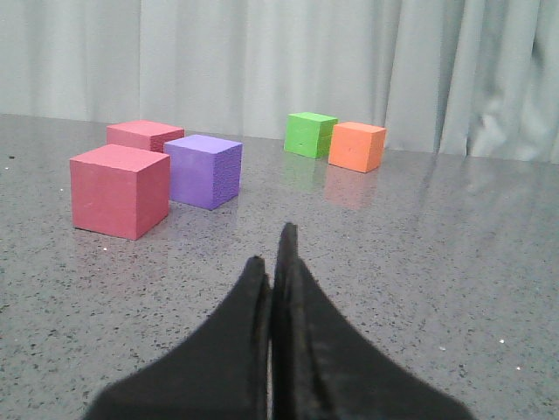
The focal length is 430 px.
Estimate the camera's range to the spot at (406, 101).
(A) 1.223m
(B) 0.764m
B
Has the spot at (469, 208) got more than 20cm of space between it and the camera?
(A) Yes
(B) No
A
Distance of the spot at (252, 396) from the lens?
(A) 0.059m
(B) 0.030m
A
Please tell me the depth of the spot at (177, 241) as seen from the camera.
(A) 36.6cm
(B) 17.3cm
A
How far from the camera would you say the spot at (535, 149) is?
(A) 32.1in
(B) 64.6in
A
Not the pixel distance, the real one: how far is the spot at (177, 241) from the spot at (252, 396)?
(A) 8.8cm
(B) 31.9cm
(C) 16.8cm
B
